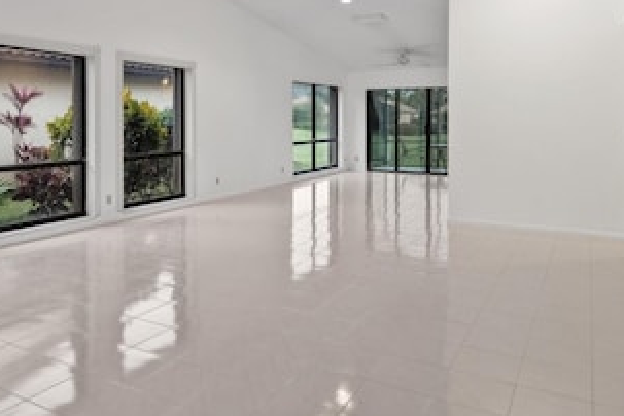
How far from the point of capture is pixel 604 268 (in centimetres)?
519

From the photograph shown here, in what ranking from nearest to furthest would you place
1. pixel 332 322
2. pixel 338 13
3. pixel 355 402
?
1. pixel 355 402
2. pixel 332 322
3. pixel 338 13

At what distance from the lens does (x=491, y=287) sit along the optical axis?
182 inches

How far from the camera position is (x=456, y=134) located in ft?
23.1

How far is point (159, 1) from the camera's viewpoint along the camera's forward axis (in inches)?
288

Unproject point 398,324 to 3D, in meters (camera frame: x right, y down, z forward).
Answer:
(0.55, 0.72, 3.80)

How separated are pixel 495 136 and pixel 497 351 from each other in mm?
3935

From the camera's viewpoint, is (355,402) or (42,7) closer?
(355,402)

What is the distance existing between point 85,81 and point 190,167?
88.9 inches

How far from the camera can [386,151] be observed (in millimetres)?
13791

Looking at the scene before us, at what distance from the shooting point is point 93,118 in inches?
260

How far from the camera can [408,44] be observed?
36.9 feet

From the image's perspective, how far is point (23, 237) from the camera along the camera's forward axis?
234 inches

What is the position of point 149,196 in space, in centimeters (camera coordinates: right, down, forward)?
(-236, -21, 787)

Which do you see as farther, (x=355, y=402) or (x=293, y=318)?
(x=293, y=318)

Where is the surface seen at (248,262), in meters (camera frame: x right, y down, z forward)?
(-0.61, 0.47, 5.27)

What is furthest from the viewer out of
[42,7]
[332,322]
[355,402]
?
[42,7]

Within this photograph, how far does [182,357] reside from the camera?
3256 millimetres

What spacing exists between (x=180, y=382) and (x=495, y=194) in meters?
4.99

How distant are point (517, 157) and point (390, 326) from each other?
378 cm

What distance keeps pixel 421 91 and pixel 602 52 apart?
725cm

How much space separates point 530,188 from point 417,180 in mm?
5319

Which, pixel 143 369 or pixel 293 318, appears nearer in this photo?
pixel 143 369
